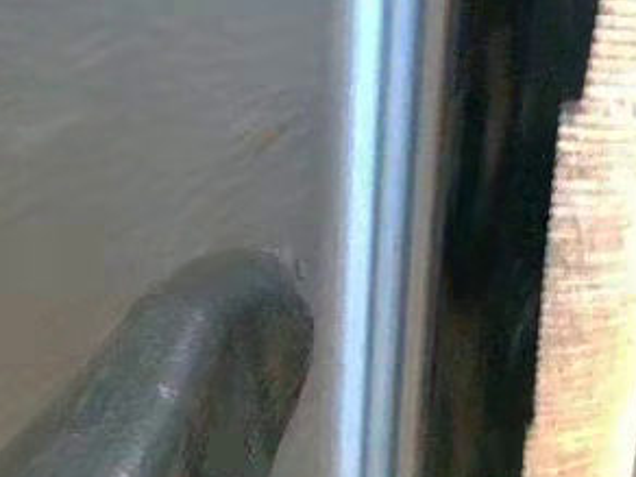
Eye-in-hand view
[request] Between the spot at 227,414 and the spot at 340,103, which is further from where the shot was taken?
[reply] the spot at 340,103
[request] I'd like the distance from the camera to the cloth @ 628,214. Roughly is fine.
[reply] around 11 centimeters
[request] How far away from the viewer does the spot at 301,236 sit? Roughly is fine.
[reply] around 12 centimeters
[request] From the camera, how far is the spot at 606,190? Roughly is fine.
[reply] around 10 centimeters
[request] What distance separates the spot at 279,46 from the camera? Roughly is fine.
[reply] around 11 centimeters
